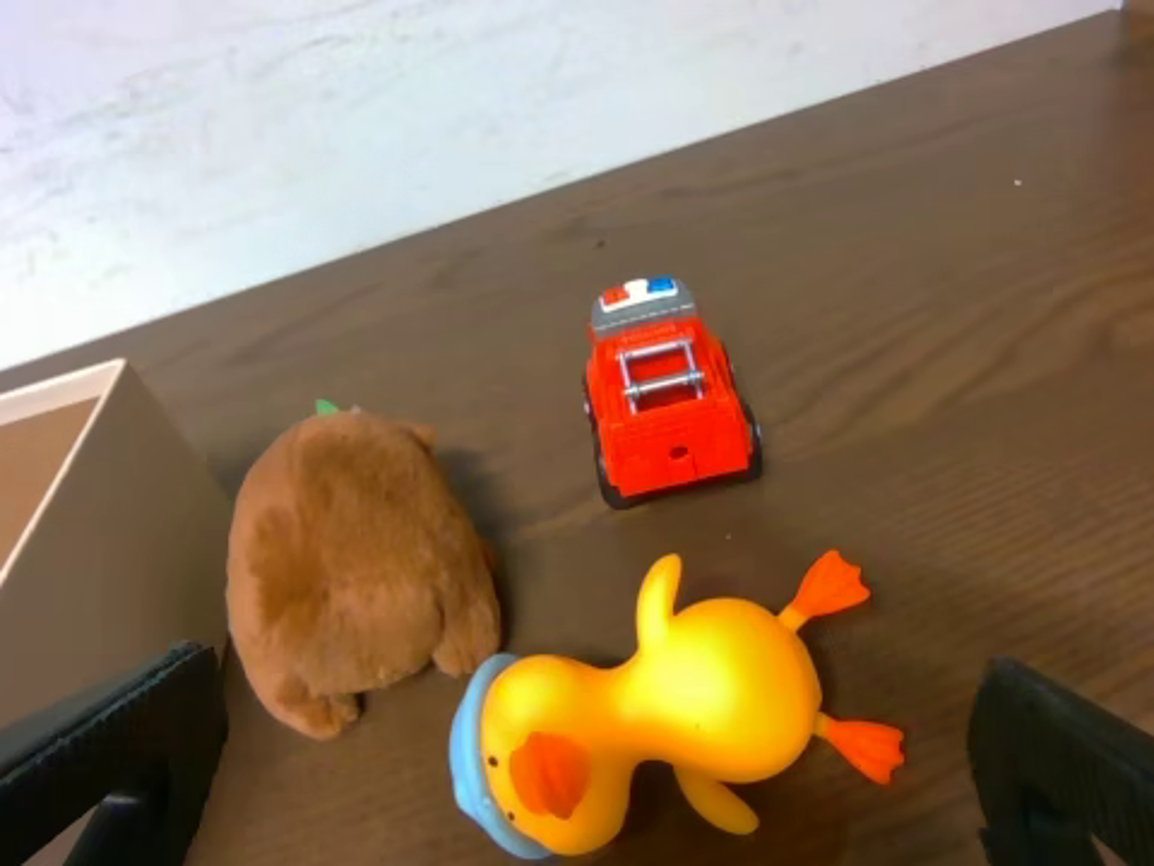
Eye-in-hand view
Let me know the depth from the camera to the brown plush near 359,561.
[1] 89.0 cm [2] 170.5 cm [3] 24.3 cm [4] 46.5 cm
[3]
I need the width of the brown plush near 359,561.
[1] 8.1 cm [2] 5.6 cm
[1]
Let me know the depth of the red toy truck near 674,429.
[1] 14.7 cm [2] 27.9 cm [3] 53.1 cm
[2]
